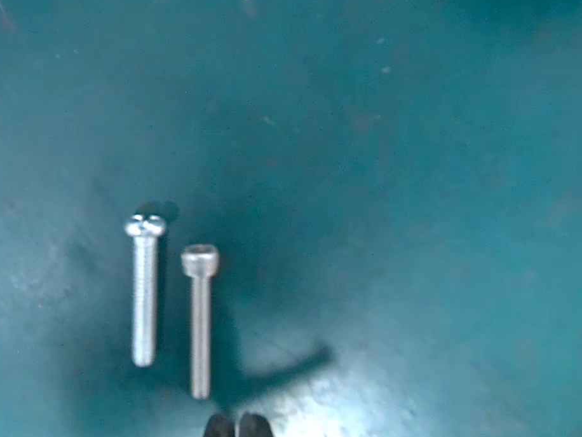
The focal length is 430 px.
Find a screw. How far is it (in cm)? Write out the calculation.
Pixel: (147, 229)
Edges: (145, 215), (145, 366)
Span in the image = 366 - 215 = 151 px
True span ≈ 3.4 cm
Depth = focal length * true span / span in the image = 430 * 3.4 / 151 = 9.7 cm
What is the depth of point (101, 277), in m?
0.099
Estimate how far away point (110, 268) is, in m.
0.099
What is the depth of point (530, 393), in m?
0.111
